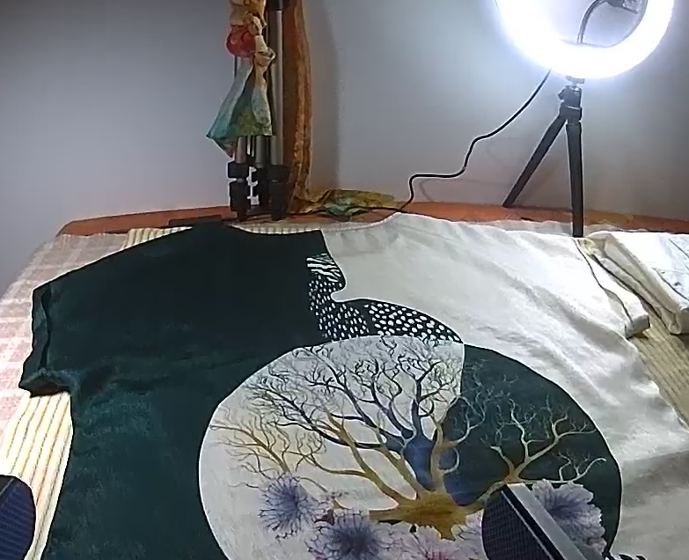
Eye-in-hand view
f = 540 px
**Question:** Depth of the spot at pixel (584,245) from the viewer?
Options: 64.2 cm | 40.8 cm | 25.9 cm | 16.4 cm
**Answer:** 64.2 cm

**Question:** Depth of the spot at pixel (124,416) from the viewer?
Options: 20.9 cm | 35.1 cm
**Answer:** 35.1 cm

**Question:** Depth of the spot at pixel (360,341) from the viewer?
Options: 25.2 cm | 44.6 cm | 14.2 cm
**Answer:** 44.6 cm

